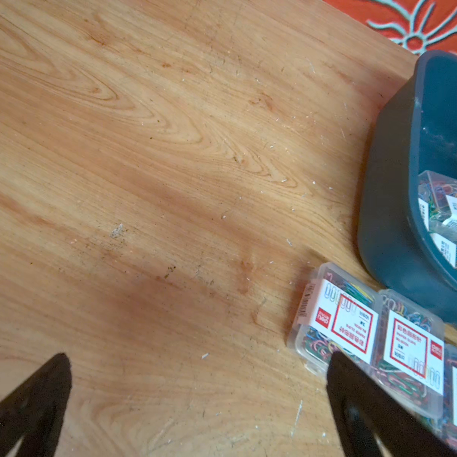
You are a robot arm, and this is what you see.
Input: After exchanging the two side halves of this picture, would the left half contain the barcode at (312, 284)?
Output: yes
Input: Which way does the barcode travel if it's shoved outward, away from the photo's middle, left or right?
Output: right
